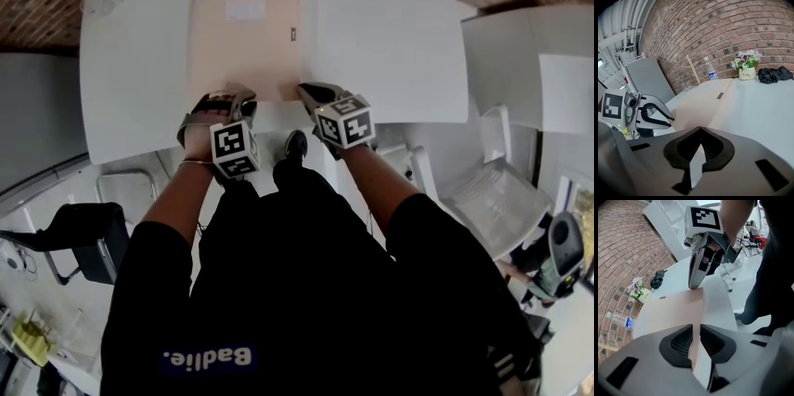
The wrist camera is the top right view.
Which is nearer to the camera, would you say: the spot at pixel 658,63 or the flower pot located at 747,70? flower pot located at 747,70
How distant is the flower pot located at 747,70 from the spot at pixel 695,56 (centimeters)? 47.9
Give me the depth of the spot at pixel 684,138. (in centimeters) 6.7
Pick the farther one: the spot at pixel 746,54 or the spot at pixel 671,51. spot at pixel 671,51
